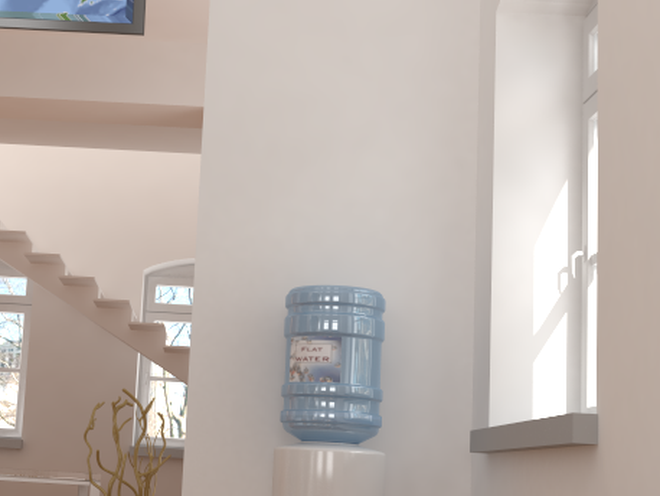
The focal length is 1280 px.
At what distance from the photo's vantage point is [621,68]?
11.4 feet

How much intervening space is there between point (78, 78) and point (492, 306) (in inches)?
148

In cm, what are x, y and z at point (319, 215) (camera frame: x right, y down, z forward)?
(-5, -13, 520)

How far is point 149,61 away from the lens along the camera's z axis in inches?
306

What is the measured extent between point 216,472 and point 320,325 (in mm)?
777

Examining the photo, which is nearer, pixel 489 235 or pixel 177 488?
pixel 489 235

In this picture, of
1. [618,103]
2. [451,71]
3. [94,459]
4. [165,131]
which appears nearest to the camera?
[618,103]

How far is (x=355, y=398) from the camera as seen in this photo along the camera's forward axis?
466 centimetres

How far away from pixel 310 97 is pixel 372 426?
1.42 meters

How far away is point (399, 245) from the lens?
17.1 ft

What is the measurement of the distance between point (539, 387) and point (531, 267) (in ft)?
1.47

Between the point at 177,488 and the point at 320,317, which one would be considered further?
the point at 177,488

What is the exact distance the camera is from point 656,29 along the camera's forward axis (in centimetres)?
323

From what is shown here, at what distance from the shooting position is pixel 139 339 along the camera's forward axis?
10.7 metres

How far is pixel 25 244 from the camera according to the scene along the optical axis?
1077 cm

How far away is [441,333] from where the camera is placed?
5161 mm

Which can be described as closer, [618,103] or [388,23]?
[618,103]

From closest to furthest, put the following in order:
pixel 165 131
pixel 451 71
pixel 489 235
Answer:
pixel 489 235 < pixel 451 71 < pixel 165 131

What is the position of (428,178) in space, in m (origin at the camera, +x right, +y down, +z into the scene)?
(0.39, -0.28, 5.27)

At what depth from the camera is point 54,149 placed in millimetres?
11627

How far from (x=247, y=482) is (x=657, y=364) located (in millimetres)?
2274

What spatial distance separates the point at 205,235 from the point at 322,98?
2.45 feet

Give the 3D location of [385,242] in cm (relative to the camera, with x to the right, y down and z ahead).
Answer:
(22, -2, 520)
